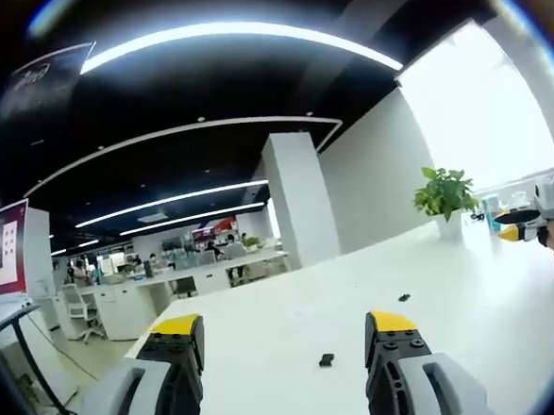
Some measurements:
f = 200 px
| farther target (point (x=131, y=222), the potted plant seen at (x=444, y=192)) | point (x=131, y=222) |
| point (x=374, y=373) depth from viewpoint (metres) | 0.06 |
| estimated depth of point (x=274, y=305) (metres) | 0.57 |
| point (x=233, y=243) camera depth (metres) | 3.84 |
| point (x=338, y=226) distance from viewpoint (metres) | 3.42 |
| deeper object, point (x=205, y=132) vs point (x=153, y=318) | point (x=205, y=132) |
